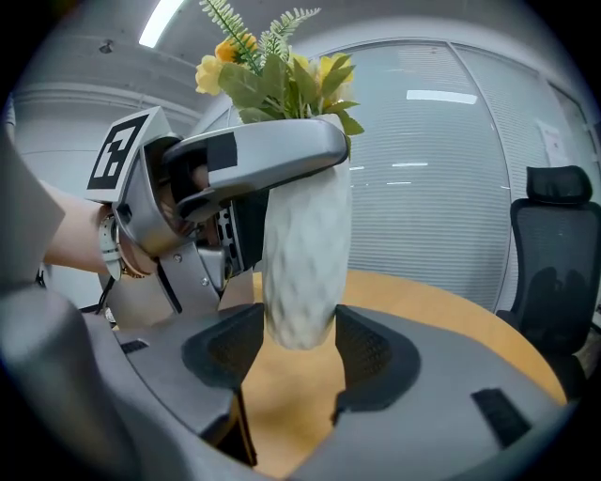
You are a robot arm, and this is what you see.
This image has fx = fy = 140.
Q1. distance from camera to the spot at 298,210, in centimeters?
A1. It's about 9.8 cm away.

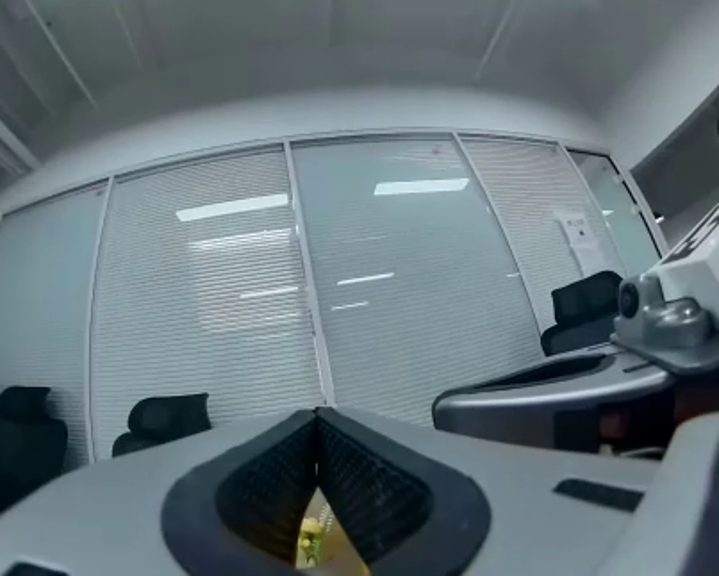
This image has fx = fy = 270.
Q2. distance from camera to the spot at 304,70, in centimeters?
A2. It's about 158.3 cm away.

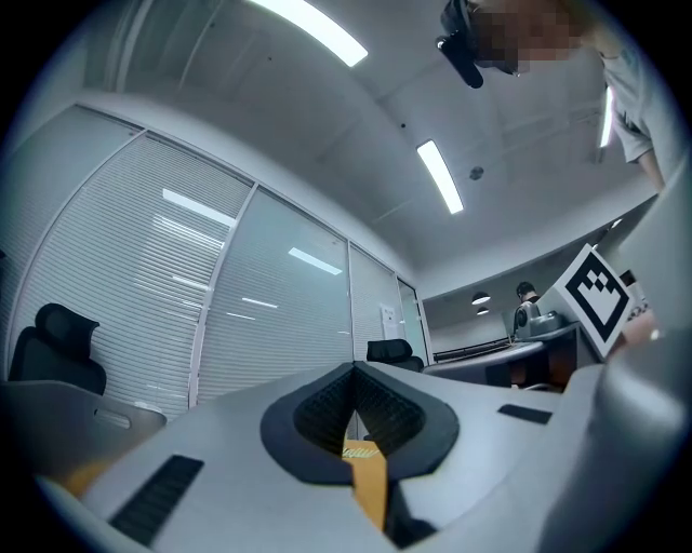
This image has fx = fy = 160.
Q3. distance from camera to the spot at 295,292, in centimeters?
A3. It's about 109.9 cm away.

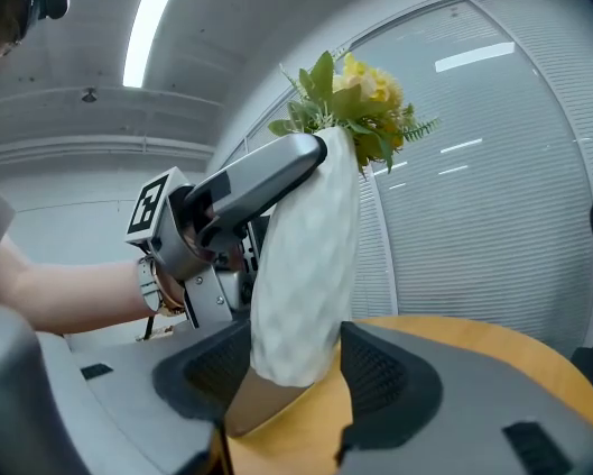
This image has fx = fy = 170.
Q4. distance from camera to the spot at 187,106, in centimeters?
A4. It's about 181.9 cm away.

